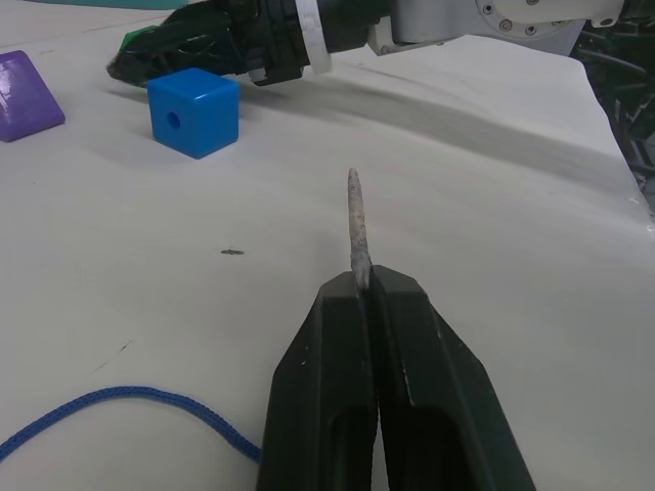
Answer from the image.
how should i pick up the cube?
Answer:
grip it gently on two opposite flat sides and lift it straight up, keeping clear of the other robot arm right next to it.
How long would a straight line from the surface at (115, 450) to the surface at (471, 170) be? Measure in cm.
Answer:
Roughly 19.8 cm.
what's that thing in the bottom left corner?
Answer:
it looks like a piece of cord or string lying in a curve on the table.
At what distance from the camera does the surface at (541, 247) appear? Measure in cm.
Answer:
Roughly 16.8 cm.
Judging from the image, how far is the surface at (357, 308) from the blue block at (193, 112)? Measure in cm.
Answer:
Roughly 13.2 cm.
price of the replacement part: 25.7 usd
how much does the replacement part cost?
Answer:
25.7 usd
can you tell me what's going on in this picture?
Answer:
a dark two-finger gripper is holding a thin pointed grey piece over a white table, with a few colourful objects and another robot arm at the far side.
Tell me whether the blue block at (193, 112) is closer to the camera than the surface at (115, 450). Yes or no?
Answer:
No.
